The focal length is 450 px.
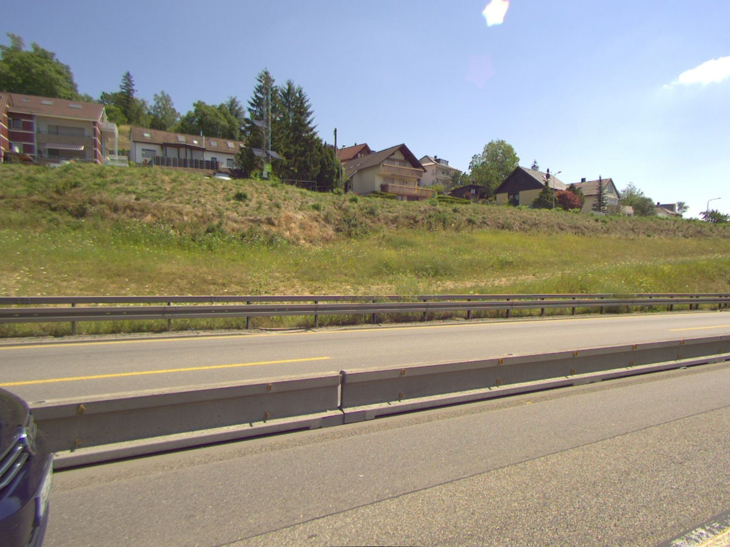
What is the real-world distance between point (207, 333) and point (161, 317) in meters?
1.74

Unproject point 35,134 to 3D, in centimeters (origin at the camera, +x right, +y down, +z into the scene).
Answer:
(-583, -237, 816)

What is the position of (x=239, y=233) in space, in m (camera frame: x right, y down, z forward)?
(-8.67, -2.65, 31.47)

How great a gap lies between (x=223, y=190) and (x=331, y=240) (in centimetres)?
938

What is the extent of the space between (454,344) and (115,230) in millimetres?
26232

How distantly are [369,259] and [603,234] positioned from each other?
1708 inches

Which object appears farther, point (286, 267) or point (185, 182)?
point (185, 182)

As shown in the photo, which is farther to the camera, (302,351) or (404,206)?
(404,206)

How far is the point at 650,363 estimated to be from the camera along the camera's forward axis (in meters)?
7.39

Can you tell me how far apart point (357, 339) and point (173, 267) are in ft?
49.8

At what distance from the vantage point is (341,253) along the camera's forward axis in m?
30.5

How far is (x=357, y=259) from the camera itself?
28407mm

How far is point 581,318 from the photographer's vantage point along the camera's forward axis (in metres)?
16.2

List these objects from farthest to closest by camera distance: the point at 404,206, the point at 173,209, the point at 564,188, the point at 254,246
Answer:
the point at 564,188
the point at 404,206
the point at 173,209
the point at 254,246

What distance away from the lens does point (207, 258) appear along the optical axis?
1026 inches

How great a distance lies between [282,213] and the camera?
1385 inches

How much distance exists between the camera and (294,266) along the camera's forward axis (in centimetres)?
2583

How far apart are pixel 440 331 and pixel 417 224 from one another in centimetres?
3356

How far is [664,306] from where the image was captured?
22881 mm

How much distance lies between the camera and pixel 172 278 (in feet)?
69.1

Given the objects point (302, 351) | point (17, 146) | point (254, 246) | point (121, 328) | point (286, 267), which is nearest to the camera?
point (17, 146)

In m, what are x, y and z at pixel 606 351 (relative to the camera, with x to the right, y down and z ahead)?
(3.80, 1.18, 6.96)

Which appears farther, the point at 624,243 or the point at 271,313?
the point at 624,243
